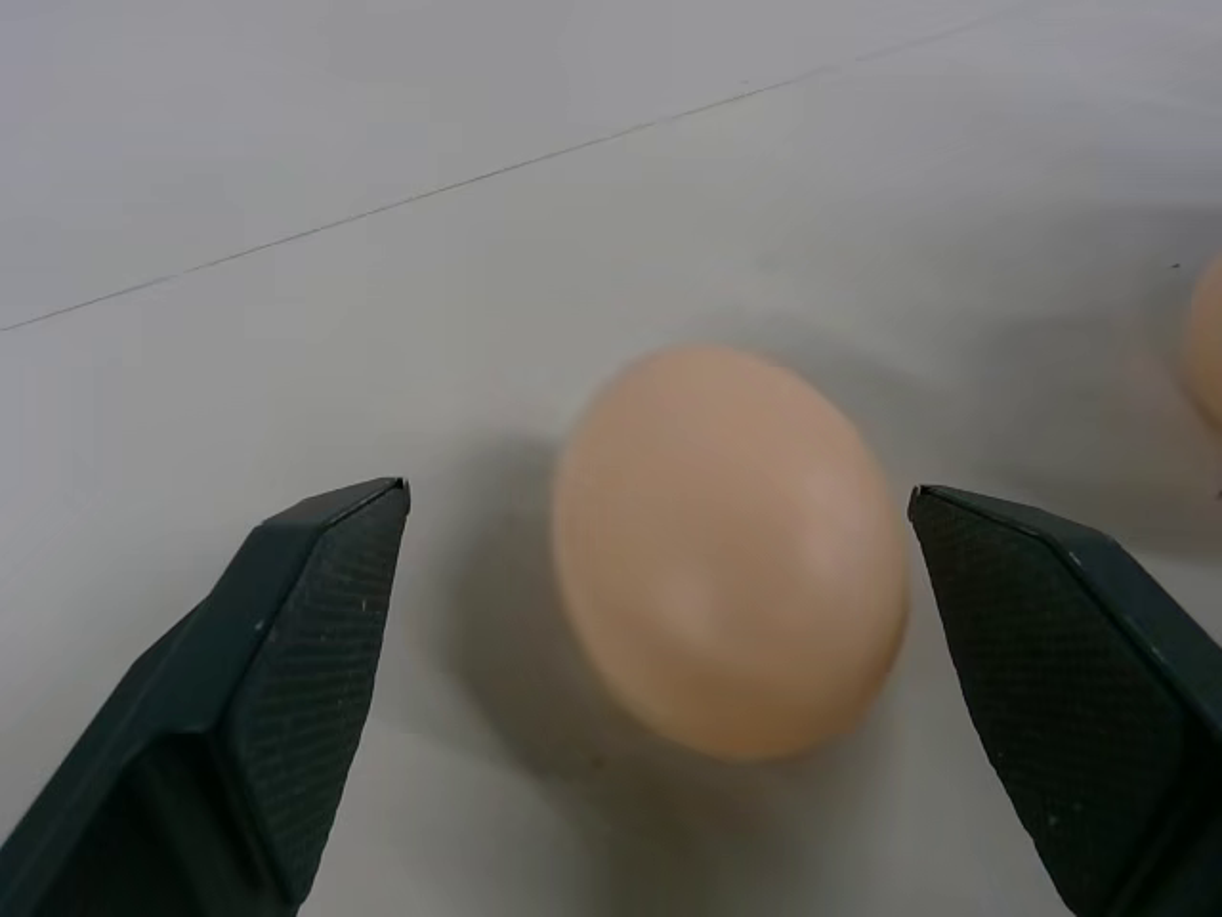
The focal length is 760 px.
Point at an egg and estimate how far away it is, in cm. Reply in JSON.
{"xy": [732, 551], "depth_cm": 8.3}
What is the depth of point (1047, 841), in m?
0.071
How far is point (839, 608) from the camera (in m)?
0.083
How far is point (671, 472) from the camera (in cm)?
8.7
